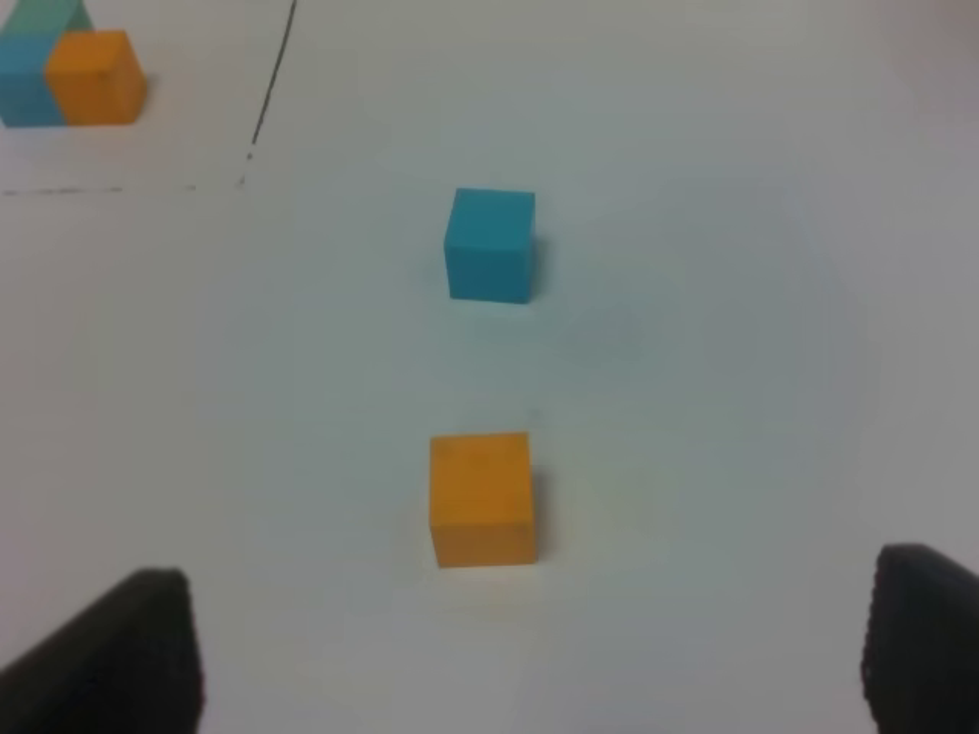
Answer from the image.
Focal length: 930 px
The width across the orange cube at pixel [481, 497] works out to 0.04 metres.
By my estimate, the blue cube at pixel [491, 242] is 0.45 metres from the camera.
To fit around the blue cube at pixel [491, 242], the fingers should spread 0.04 metres.
The orange cube at pixel [481, 497] has a depth from the camera of 0.36 metres.
